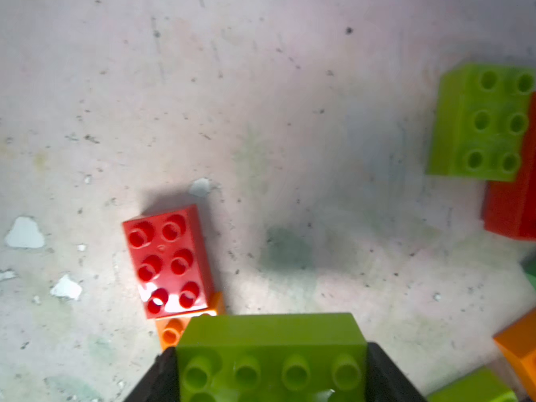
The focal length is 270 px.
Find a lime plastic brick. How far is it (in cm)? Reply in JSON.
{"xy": [270, 372], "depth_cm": 8.0}
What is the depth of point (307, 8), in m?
0.136
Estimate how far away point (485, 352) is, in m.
0.161
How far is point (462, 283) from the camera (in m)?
0.155
